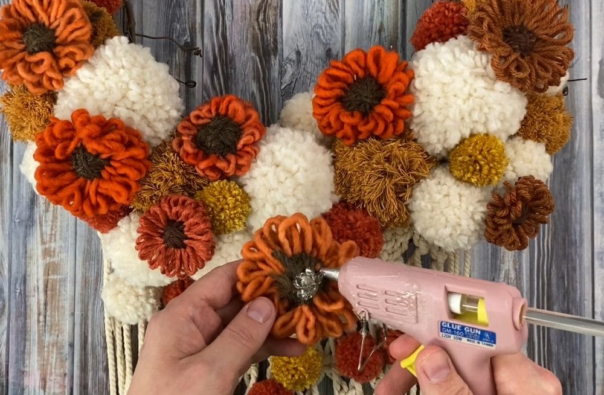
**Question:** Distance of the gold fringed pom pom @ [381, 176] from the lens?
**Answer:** 50.5 centimetres.

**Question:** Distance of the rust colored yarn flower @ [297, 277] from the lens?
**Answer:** 45.2 centimetres.

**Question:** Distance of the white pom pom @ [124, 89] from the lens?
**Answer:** 49.4 centimetres.

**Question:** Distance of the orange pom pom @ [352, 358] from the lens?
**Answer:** 54.3 centimetres.

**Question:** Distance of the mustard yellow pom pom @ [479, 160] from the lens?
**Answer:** 49.7 centimetres.

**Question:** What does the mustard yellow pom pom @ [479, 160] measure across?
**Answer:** 4.2 centimetres.

